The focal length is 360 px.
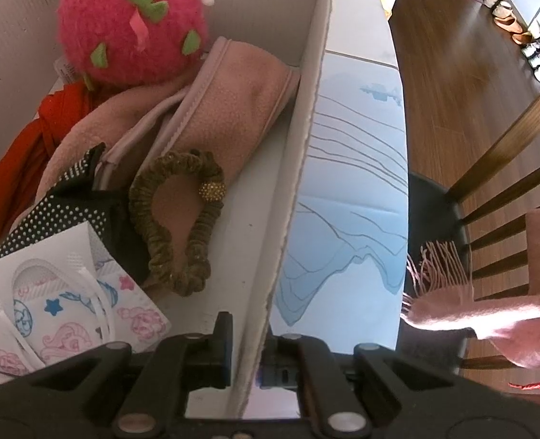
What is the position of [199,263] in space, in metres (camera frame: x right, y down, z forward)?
(-0.036, 0.023, 0.180)

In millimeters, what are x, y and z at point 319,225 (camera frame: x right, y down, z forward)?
(31, 3, 223)

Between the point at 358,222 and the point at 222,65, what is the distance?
5.04 inches

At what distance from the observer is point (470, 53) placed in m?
1.64

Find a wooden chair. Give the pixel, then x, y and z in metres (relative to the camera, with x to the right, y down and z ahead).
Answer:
(538, 177), at (0.378, -0.062, 0.395)

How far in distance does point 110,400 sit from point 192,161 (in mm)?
129

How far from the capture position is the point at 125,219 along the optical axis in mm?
163

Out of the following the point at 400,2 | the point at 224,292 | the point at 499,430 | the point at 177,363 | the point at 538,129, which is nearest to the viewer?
the point at 499,430

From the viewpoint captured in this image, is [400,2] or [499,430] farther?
[400,2]

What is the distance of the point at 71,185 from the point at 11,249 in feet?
0.14

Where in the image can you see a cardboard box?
(284, 177)

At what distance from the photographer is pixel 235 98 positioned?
0.645 ft

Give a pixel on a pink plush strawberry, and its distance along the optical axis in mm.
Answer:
(131, 20), 148 mm

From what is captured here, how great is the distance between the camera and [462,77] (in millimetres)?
1517

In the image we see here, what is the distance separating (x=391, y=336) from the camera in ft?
0.65

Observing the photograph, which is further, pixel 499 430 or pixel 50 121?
pixel 50 121

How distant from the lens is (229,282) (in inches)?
7.72

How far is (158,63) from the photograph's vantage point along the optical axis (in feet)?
0.54

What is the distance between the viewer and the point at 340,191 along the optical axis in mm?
235

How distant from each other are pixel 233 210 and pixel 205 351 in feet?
0.42
